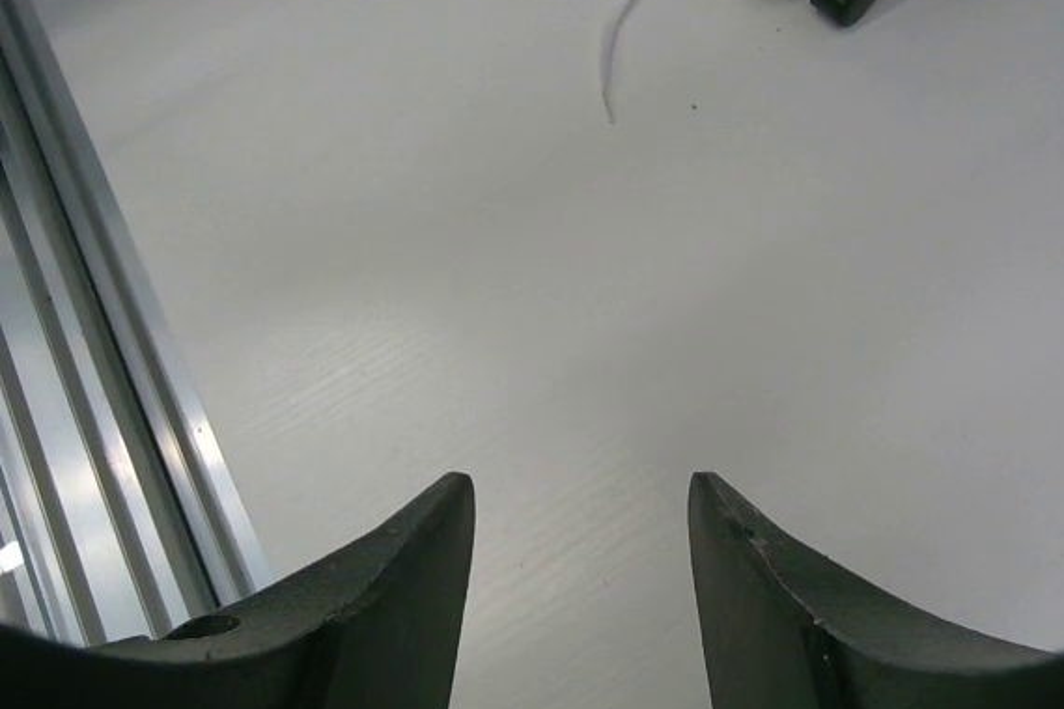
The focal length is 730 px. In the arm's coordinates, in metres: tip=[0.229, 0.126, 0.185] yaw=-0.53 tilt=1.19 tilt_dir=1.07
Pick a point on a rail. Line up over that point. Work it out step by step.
Rail: pixel (96, 409)
Spot straight below the gripper: (619, 567)
Error right in the image ≈ -0.263 m
Error up in the image ≈ 0.080 m
Image right, in the arm's axes = (cos(yaw), sin(yaw)) = (cos(-0.53), sin(-0.53)) = (0.863, -0.506)
Image up, in the arm's axes = (-sin(yaw), cos(yaw)) = (0.506, 0.863)
Move = error right × image right + error up × image up = -0.263 × (0.863, -0.506) + 0.080 × (0.506, 0.863) = (-0.186, 0.202) m
New position = tip + move = (0.229, 0.126) + (-0.186, 0.202) = (0.043, 0.328) m
Distance to move = √((-0.186)² + 0.202²) = 0.275 m
Lined up to begin with (within 0.02 m)? 0.275 ≥ 0.02, so no
